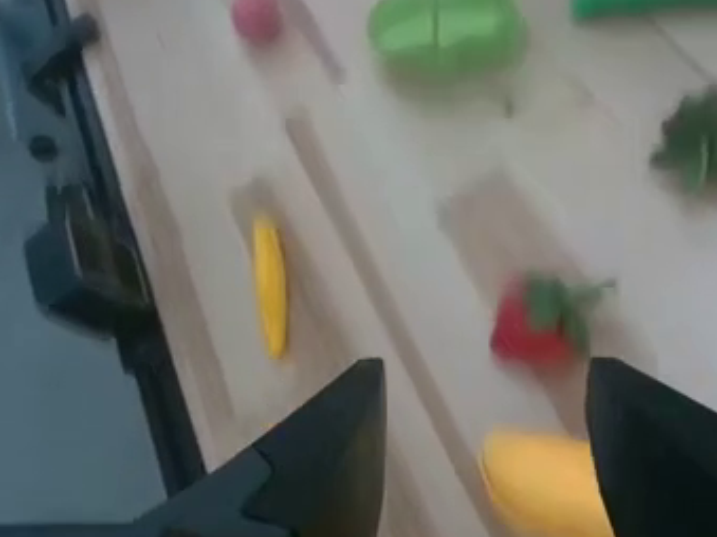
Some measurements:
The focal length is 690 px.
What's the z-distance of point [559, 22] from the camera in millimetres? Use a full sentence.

Point [559, 22] appears at a camera distance of 327mm.

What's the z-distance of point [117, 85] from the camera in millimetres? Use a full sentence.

Point [117, 85] appears at a camera distance of 442mm.

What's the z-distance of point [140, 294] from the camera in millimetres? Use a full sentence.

Point [140, 294] appears at a camera distance of 343mm.

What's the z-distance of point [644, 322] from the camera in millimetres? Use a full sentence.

Point [644, 322] appears at a camera distance of 255mm.

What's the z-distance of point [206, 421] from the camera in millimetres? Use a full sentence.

Point [206, 421] appears at a camera distance of 316mm.

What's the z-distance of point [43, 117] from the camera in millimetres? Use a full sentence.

Point [43, 117] appears at a camera distance of 462mm.

